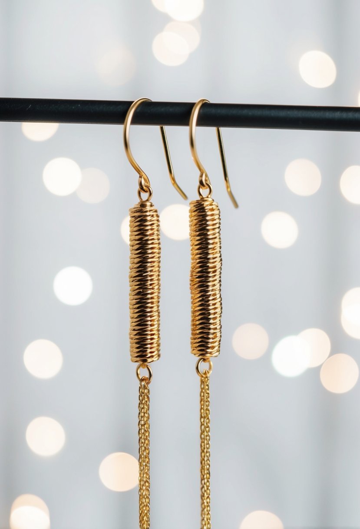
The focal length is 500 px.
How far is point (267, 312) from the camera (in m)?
0.12
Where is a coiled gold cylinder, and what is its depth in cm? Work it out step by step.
Pixel: (144, 283)
Edges: (144, 200), (144, 362)
Apparent size = 362 - 200 = 162 px
Actual size ≈ 2.6 cm
Distance from the camera = focal length * actual size / apparent size = 500 * 2.6 / 162 = 8.0 cm
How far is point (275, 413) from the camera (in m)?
0.12
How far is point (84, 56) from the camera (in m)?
0.11
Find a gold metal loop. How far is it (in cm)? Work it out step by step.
Pixel: (196, 155)
Edges: (193, 106), (234, 207)
Apparent size = sqrt((234 - 193)^2 + (207 - 106)^2) = 109 px
Actual size ≈ 1.7 cm
Distance from the camera = focal length * actual size / apparent size = 500 * 1.7 / 109 = 7.8 cm
